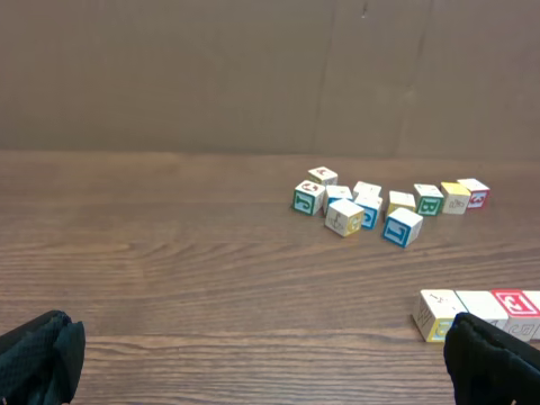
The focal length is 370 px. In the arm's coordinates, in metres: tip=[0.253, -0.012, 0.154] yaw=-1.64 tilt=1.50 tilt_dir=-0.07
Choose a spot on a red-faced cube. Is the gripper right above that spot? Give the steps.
Red-faced cube: at (524, 314)
Going straight down, the gripper lands: below the image
Gap right in the image: about 0.226 m
Gap up in the image: about 0.142 m
Image right, in the arm's axes = (cos(yaw), sin(yaw)) = (cos(-1.64), sin(-1.64)) = (-0.069, -0.998)
Image up, in the arm's axes = (-sin(yaw), cos(yaw)) = (0.998, -0.069)
Move = gap right * image right + gap up * image up = 0.226 * (-0.069, -0.998) + 0.142 * (0.998, -0.069) = (0.126, -0.235) m
Target = tip + move = (0.253, -0.012) + (0.126, -0.235) = (0.379, -0.247) m
Distance to move = sqrt(0.126^2 + (-0.235)^2) = 0.267 m
Lined up (within 0.02 m)? 0.267 >= 0.02, so no
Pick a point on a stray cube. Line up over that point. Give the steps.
Stray cube: at (439, 305)
Going straight down, the gripper lands: below the image
Gap right in the image: about 0.160 m
Gap up in the image: about 0.149 m
Image right, in the arm's axes = (cos(yaw), sin(yaw)) = (cos(-1.64), sin(-1.64)) = (-0.069, -0.998)
Image up, in the arm's axes = (-sin(yaw), cos(yaw)) = (0.998, -0.069)
Move = gap right * image right + gap up * image up = 0.160 * (-0.069, -0.998) + 0.149 * (0.998, -0.069) = (0.138, -0.170) m
Target = tip + move = (0.253, -0.012) + (0.138, -0.170) = (0.391, -0.182) m
Distance to move = sqrt(0.138^2 + (-0.170)^2) = 0.219 m
Lined up before moving (within 0.02 m)? 0.219 >= 0.02, so no
